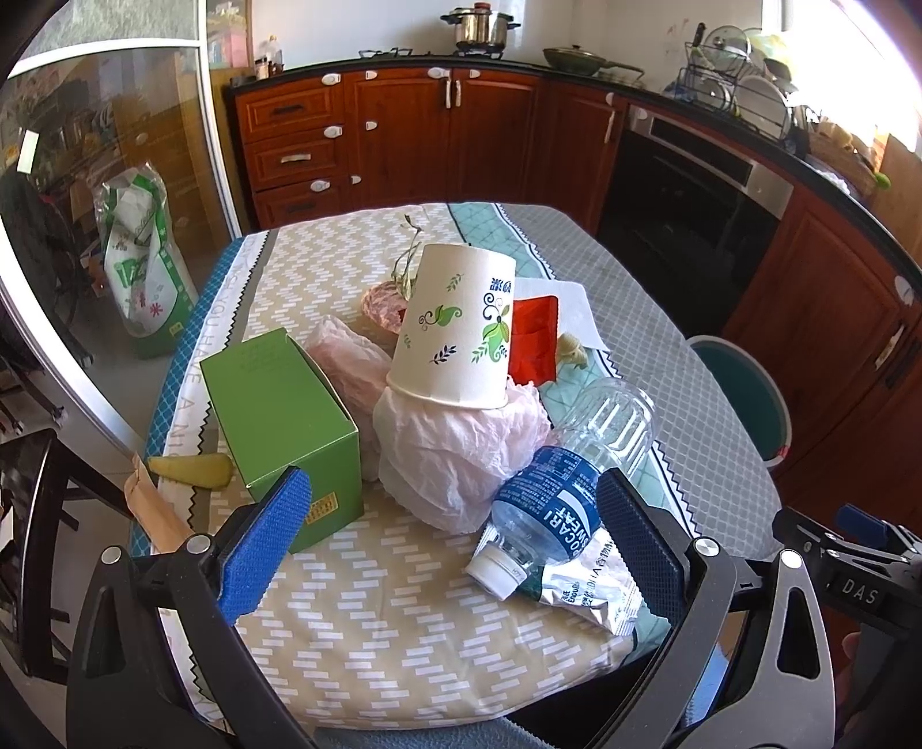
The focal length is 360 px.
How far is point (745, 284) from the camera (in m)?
0.570
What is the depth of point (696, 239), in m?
0.688
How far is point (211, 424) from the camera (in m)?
0.260
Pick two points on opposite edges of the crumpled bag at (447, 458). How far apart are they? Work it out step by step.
Physical size ≈ 8.7 cm
Edges: (379, 462), (533, 454)
Size in the image = √((533 − 379)² + (462 − 454)²) = 154 px
